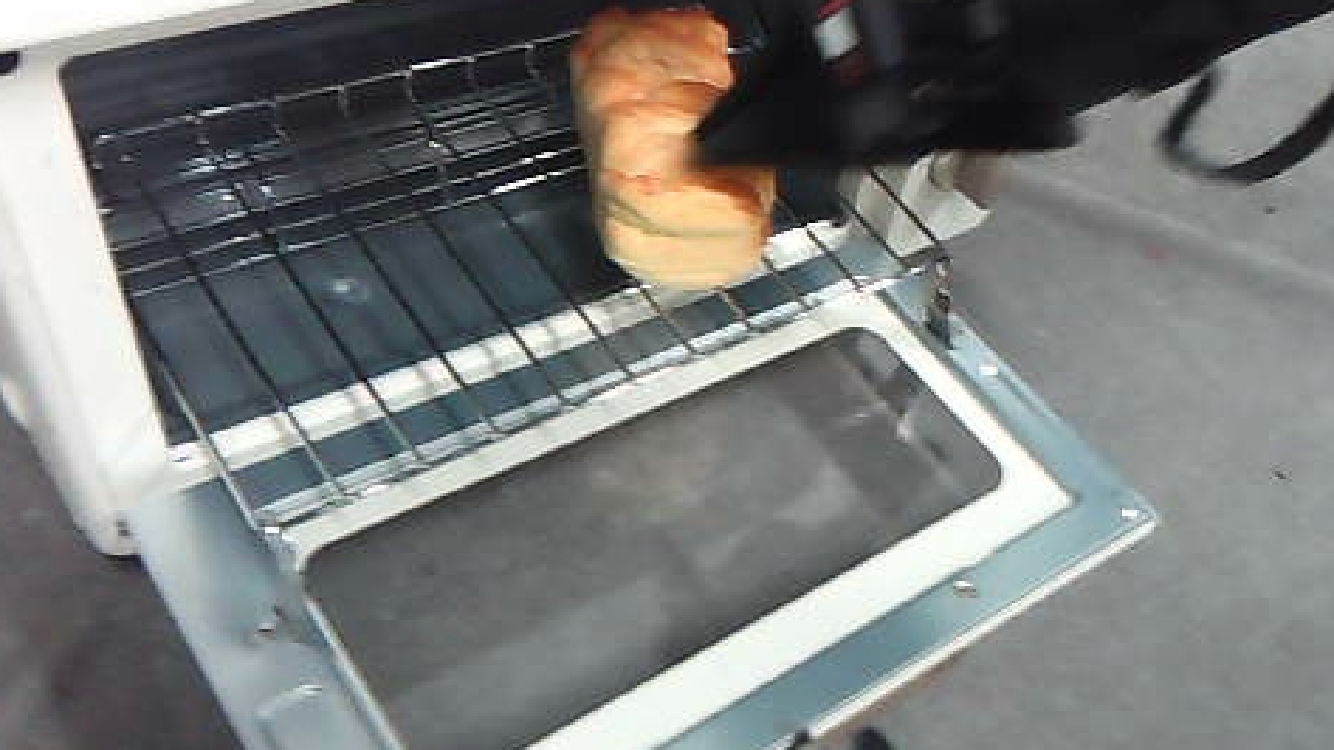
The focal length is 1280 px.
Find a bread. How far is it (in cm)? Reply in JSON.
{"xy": [683, 224], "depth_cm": 41.6}
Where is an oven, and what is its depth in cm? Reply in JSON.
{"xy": [520, 539], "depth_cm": 43.7}
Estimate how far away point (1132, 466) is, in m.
0.526
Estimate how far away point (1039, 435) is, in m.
0.471
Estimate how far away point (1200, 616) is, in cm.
48.5
